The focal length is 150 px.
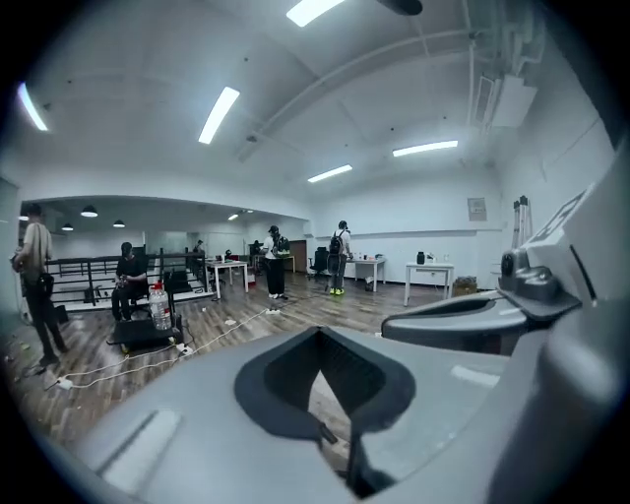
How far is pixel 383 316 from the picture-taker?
208.7 centimetres

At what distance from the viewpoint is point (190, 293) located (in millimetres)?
2778

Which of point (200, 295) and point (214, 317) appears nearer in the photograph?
point (214, 317)

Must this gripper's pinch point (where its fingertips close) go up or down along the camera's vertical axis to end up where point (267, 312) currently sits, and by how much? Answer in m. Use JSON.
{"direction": "down", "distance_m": 0.915}

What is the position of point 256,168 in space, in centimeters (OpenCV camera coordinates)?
(-166.9, -239.7, 367.9)

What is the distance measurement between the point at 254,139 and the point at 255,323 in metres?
2.84

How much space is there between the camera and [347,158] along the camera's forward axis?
3413mm

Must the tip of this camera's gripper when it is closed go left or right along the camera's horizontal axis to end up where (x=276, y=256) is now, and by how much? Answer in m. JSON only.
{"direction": "left", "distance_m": 0.805}

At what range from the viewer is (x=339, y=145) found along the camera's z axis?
115.30 inches

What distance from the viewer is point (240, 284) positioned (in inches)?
161.63

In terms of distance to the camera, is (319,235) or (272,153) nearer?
(272,153)

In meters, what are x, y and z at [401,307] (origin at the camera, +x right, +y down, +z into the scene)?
(1.493, 0.942, 2.324)

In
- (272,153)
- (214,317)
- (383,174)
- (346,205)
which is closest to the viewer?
(214,317)

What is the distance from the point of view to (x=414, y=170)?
3138mm

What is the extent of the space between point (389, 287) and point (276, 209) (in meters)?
3.86

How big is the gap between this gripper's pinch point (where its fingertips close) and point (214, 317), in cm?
264.2

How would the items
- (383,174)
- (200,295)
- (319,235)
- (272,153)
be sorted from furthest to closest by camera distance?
1. (319,235)
2. (383,174)
3. (272,153)
4. (200,295)

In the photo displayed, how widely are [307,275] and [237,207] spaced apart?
3265 mm

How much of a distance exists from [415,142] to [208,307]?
535.1cm

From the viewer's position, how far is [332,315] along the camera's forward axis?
2247 mm

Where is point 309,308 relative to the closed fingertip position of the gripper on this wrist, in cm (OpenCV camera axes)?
(-12.1, 90.9, 241.8)

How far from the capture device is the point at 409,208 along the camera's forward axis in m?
3.39

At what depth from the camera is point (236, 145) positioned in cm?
277.9

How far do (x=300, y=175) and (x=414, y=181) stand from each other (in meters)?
3.26

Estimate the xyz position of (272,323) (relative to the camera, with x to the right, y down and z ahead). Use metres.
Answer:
(-0.626, 0.993, 1.971)

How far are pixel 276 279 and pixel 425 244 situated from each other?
370.0 centimetres

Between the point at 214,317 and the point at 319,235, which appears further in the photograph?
the point at 319,235
